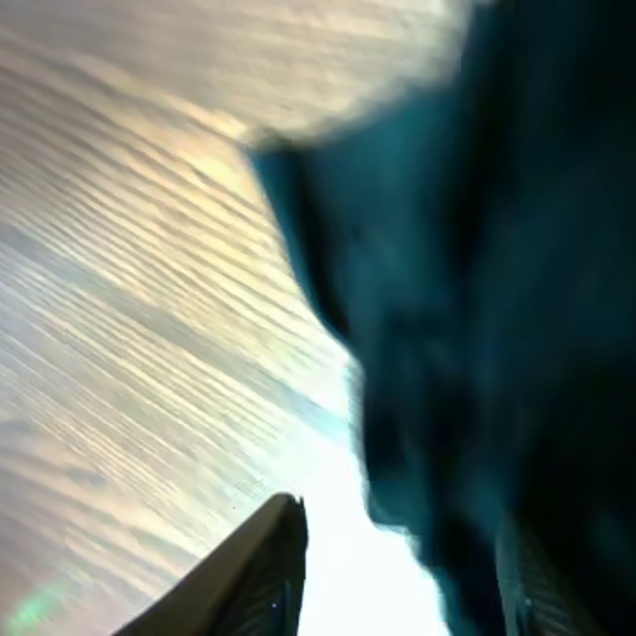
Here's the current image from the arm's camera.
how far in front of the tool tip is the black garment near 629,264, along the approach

5.7 centimeters.

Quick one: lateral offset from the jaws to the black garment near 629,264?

Right: 5.5 centimeters.

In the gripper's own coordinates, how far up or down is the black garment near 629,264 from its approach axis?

Up: 2.6 centimeters.

